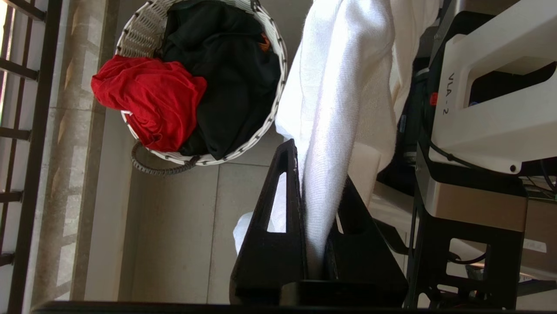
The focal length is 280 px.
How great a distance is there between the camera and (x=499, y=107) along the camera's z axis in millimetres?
313

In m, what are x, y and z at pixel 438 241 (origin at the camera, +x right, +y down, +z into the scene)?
(0.243, 0.122, 0.426)

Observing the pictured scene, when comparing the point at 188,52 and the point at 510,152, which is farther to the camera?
the point at 188,52

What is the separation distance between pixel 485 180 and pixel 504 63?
17.0 cm

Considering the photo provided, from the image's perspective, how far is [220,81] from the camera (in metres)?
0.616

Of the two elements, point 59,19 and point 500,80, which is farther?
point 59,19

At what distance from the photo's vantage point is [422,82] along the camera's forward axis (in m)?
0.551

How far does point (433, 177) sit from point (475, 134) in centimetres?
10.2

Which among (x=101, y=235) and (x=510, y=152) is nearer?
(x=510, y=152)

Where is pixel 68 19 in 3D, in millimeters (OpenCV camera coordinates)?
(-508, -343, 680)

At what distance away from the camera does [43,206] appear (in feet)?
2.192

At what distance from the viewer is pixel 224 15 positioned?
23.89 inches

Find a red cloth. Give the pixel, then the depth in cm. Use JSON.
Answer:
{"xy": [152, 100], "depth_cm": 56.7}

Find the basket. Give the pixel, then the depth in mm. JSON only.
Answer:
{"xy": [143, 30], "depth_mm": 637}

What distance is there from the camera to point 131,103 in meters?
0.572

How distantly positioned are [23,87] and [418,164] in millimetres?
825

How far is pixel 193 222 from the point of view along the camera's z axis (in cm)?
93.1

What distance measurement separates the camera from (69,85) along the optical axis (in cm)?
67.9

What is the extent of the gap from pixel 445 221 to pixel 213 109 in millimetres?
473
